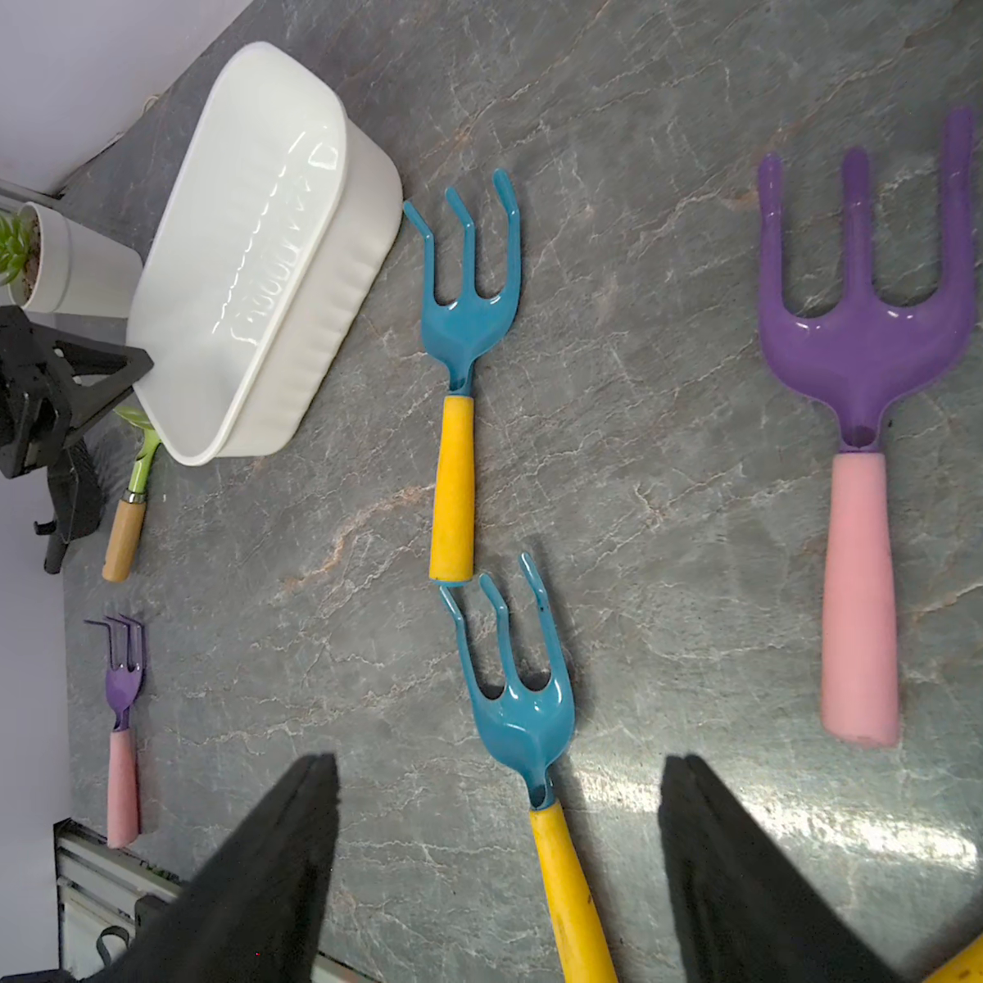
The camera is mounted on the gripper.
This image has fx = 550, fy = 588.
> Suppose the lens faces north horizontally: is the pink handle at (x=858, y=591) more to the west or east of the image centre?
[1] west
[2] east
[2]
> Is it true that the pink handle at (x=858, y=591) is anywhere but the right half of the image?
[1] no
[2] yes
[1]
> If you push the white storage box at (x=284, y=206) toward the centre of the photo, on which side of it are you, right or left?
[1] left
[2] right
[1]
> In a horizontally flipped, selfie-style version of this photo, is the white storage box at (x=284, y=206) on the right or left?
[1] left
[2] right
[2]
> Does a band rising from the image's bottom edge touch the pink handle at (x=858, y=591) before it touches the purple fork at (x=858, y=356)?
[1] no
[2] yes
[2]
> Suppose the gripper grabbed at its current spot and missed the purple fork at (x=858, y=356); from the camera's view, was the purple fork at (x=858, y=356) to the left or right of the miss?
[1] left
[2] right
[2]
